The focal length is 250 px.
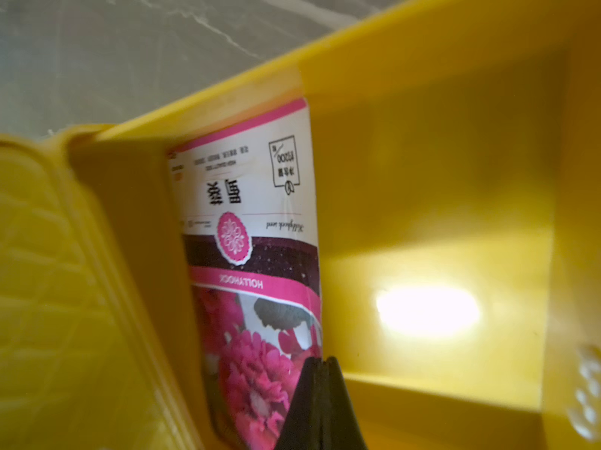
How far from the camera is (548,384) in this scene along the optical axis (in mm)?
100

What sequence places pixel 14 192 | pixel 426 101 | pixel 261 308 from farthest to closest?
pixel 261 308, pixel 426 101, pixel 14 192

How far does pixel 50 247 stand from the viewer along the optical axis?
75mm

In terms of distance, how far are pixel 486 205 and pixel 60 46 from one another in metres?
0.27

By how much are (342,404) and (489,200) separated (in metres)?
0.08

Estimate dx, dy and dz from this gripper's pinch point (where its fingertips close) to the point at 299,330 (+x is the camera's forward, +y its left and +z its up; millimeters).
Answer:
(12, 6, 9)

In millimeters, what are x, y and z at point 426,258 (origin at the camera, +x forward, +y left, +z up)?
(109, -56, -14)

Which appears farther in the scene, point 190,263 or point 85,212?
point 190,263

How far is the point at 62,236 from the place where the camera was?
0.08 m

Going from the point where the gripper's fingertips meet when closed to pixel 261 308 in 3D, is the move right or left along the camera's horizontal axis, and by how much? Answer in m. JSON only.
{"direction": "left", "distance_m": 0.023}

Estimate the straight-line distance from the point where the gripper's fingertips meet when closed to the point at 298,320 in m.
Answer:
0.02

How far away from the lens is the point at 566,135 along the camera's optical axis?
76 millimetres

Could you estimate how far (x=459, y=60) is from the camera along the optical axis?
0.08m

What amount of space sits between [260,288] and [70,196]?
2.75 inches

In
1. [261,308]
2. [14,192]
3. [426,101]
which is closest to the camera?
[14,192]

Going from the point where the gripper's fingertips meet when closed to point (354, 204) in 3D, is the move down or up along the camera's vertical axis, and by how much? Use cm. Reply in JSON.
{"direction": "up", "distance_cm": 6.0}

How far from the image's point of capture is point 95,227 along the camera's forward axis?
85 millimetres

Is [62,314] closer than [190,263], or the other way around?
[62,314]

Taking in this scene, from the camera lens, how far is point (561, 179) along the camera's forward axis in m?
0.08

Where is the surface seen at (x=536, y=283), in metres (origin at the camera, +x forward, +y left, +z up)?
(0.092, -0.091, -0.021)

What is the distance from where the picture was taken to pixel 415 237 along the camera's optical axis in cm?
10.8

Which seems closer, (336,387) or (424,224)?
(336,387)

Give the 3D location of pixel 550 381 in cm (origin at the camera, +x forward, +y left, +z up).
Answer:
(9.9, -10.4, -6.1)

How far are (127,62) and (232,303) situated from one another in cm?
14.6

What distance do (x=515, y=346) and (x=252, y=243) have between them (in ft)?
0.39

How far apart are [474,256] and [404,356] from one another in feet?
0.20

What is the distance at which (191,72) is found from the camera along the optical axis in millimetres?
136
